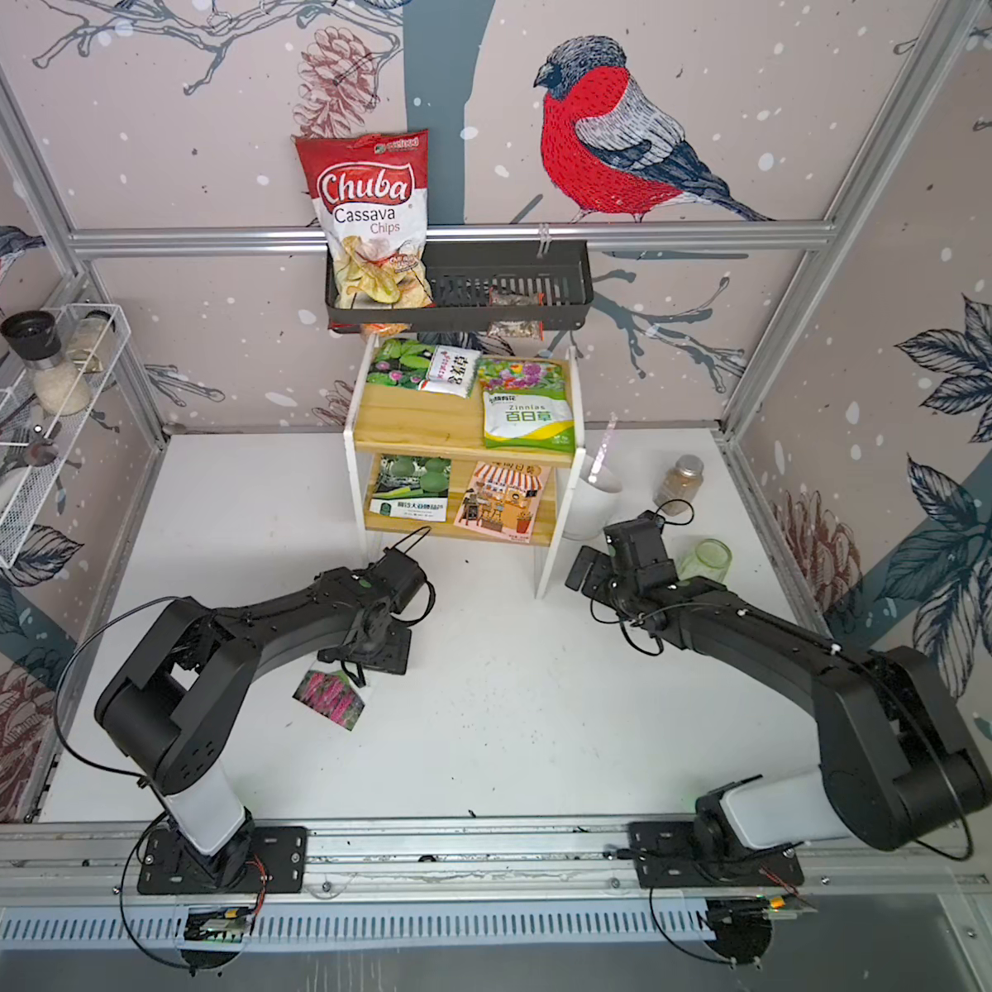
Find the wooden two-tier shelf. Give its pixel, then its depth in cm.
(455, 445), 75.5 cm
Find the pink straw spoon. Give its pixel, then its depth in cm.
(597, 464), 103.5 cm
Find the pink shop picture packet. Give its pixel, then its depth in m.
(505, 499), 0.912 m
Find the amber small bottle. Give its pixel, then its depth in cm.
(680, 483), 103.5 cm
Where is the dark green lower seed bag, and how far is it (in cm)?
(417, 488), 93.0 cm
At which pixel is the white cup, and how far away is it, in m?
(608, 480), 1.028 m
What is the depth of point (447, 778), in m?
0.813
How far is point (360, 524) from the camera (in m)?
0.883
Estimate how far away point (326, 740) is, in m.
0.850
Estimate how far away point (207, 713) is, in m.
0.460
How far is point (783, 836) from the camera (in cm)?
57.5
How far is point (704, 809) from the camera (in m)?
0.684
